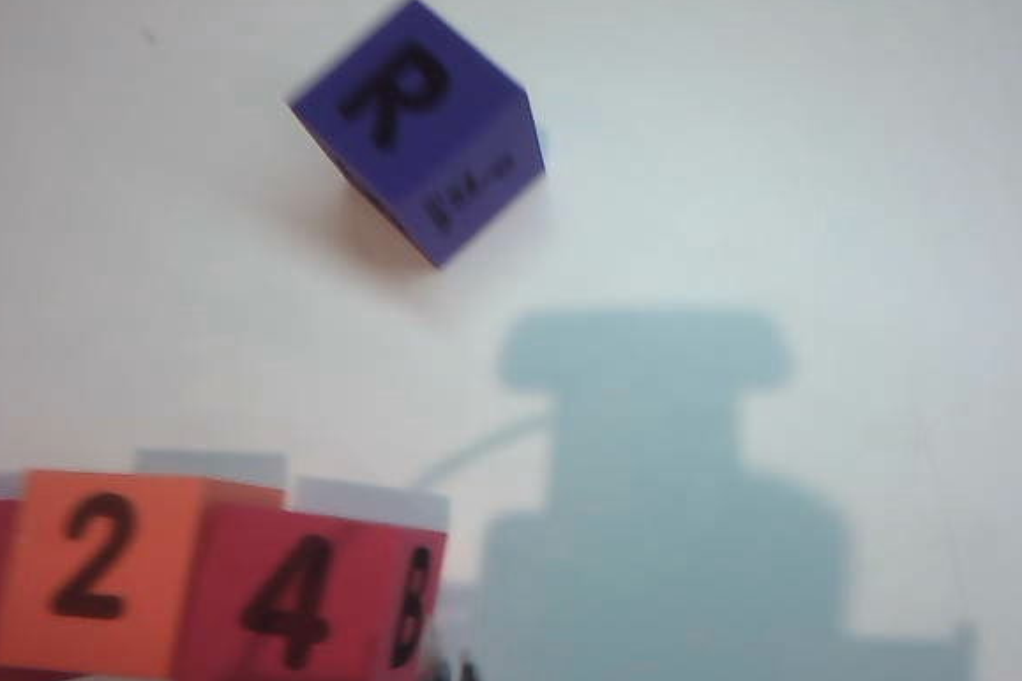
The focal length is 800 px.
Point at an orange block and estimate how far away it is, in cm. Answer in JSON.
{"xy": [103, 546], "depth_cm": 20.7}
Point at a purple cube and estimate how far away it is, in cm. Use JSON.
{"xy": [417, 117], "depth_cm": 22.8}
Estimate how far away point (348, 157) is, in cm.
22.8
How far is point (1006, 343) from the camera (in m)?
0.24
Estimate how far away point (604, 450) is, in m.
0.25
